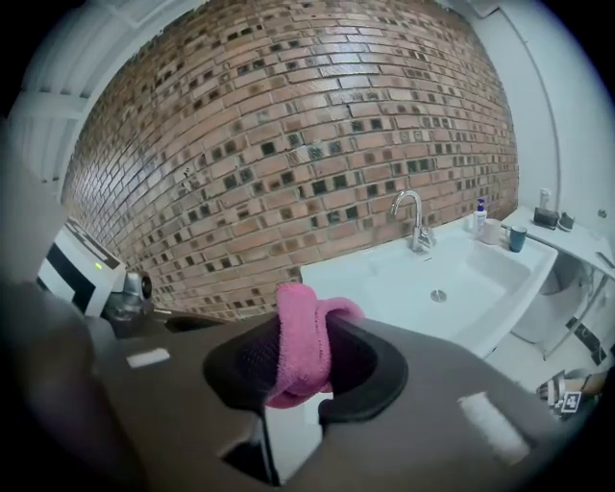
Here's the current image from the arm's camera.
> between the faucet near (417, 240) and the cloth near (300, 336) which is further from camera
I think the faucet.
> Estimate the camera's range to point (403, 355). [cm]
I'd say 4.0 cm.
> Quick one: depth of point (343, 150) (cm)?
Approximately 43.7 cm.
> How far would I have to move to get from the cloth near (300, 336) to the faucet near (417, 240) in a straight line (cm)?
That's roughly 59.5 cm.
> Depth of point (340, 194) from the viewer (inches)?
Estimated at 19.4 in.
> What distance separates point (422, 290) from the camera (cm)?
About 38.5 cm.
